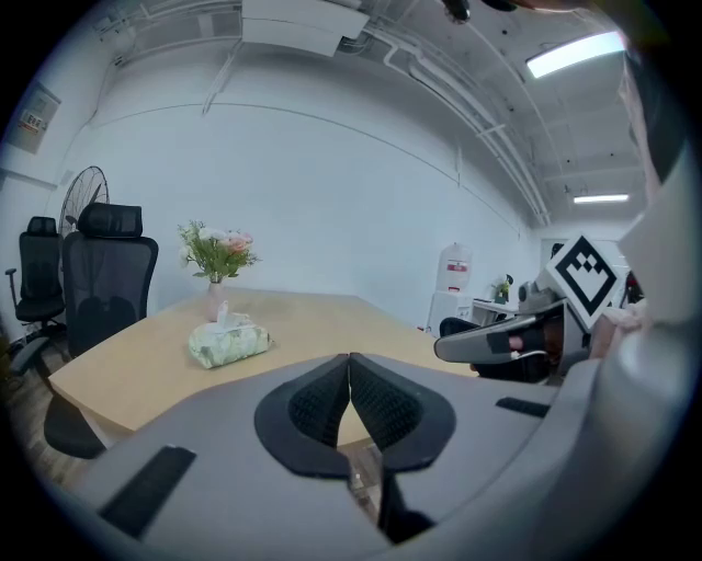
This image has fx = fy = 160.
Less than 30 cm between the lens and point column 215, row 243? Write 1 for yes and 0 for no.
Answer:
0
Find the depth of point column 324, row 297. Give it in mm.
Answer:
1051 mm.
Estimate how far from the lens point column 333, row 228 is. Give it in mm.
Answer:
1129 mm.
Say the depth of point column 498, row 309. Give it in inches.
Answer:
58.1 in.
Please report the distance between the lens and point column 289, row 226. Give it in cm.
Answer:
101.7 cm.
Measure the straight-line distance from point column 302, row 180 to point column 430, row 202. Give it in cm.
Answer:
120.2 cm.
